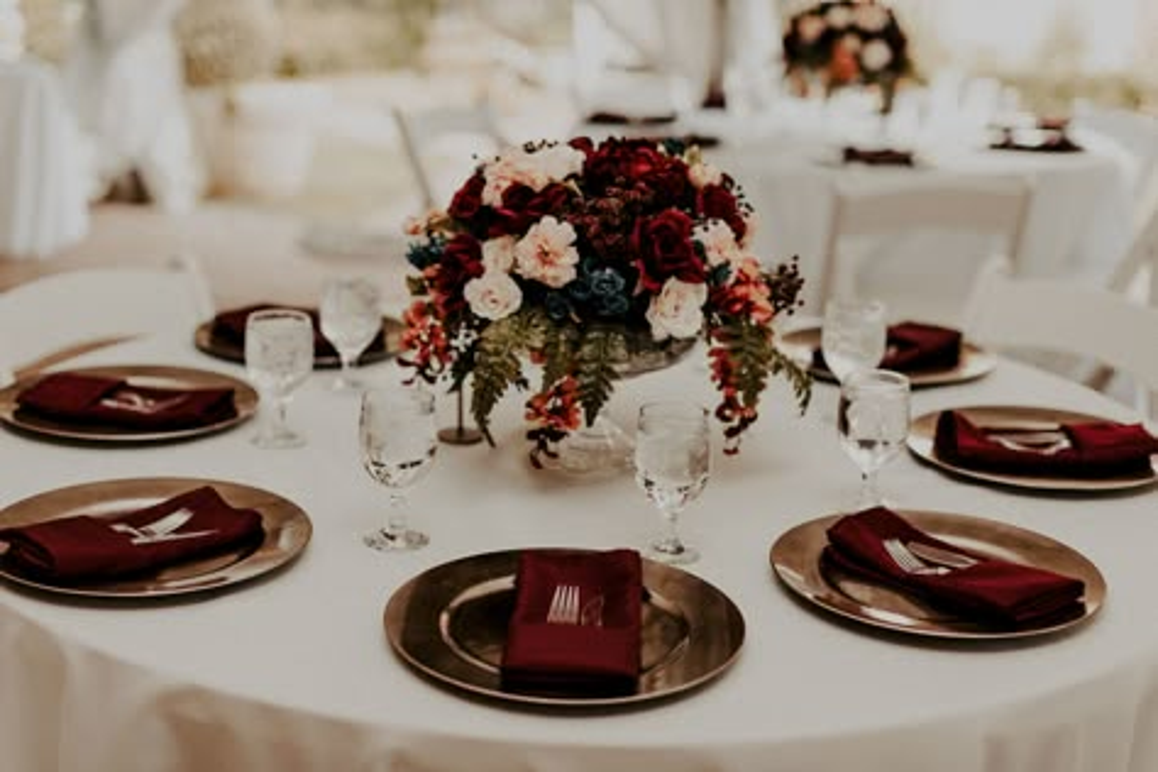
As the crow flies, the folded cloth napkin @ (954, 585) to the clear drinking glass @ (673, 467) is 0.29 metres.
The point at (824, 458) is more remote from the camera than the wine glass @ (396, 455) by 0.40 metres.
Along the camera's viewing axis, the point at (445, 631) is 2.17 metres out.
